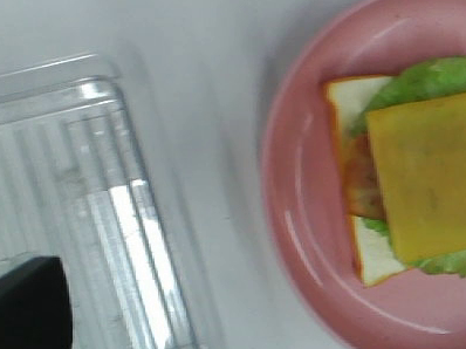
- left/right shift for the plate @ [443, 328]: Right 3 inches.
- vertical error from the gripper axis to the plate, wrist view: Down 6 inches.
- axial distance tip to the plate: 7 inches.
